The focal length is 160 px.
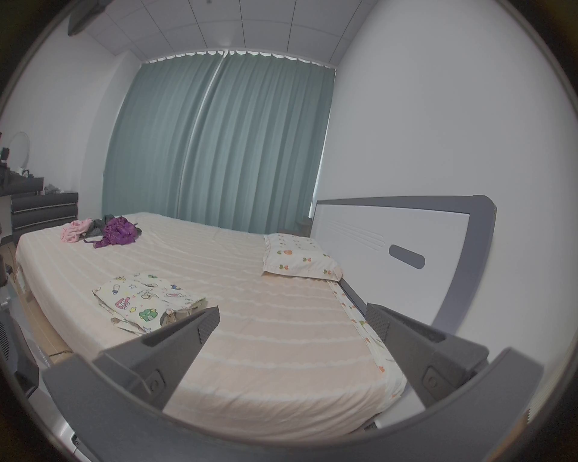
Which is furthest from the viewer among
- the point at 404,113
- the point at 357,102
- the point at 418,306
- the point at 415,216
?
the point at 357,102

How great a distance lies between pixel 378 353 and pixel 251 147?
6.703 ft

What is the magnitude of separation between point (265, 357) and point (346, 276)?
1.865 ft

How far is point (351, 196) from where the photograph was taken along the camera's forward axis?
876 mm

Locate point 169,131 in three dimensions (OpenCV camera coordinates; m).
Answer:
(-1.549, -1.302, 1.504)

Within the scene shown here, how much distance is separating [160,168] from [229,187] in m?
1.016

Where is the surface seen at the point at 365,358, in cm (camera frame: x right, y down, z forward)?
(20.3, 33.6, 31.6)

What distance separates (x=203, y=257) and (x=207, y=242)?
271 millimetres

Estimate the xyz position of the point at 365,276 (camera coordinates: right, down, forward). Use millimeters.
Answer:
(315, 183, 583)

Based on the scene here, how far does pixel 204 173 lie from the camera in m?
1.684

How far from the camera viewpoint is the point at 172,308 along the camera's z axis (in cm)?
30.8

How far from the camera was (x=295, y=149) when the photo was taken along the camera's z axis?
178.6 cm

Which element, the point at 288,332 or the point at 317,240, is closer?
the point at 288,332

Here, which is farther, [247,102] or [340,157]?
[247,102]

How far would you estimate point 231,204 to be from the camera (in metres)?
1.792

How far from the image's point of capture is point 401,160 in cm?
48.1

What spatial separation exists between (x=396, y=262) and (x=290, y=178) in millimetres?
1642

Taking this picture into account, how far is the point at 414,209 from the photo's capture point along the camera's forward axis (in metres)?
0.396

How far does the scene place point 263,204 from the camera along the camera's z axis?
6.060 feet

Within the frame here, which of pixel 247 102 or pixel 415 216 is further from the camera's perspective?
pixel 247 102

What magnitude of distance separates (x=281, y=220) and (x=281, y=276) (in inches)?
50.59

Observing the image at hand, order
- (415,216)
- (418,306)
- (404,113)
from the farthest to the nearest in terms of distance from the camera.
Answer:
(404,113), (415,216), (418,306)

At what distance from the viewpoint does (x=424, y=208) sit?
0.359m
